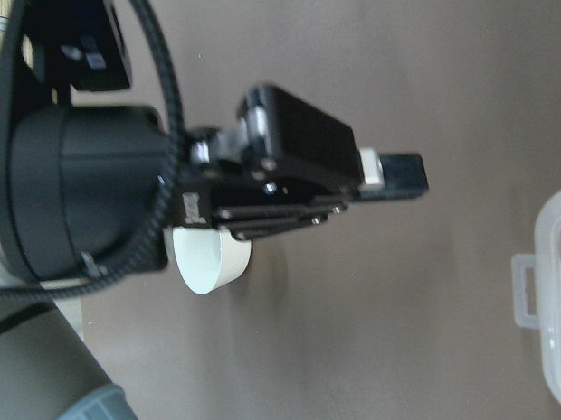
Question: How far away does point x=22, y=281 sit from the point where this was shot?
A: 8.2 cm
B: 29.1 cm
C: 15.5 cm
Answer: C

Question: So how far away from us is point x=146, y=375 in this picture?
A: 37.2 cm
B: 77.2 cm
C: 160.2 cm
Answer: B

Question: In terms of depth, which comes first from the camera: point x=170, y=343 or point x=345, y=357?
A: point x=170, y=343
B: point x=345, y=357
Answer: B

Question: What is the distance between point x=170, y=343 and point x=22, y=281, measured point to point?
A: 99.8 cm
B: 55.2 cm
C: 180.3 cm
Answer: B

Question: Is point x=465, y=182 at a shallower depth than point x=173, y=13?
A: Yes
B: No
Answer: A

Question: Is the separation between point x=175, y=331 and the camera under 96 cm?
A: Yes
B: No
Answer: A

